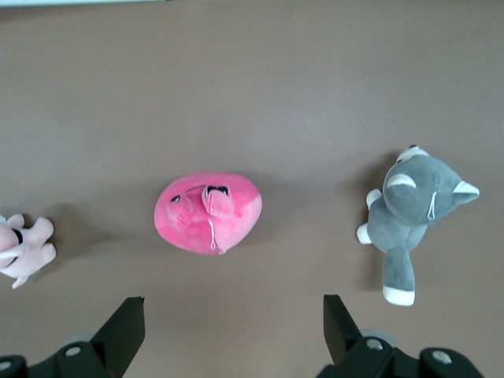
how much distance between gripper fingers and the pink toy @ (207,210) 29.3 cm.
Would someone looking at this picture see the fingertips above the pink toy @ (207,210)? No.
